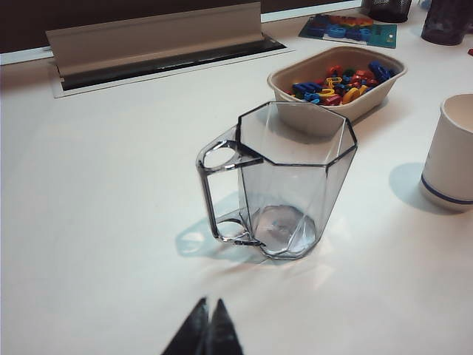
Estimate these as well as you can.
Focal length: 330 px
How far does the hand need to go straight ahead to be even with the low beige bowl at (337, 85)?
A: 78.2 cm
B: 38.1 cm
B

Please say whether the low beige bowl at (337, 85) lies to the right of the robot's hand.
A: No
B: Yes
B

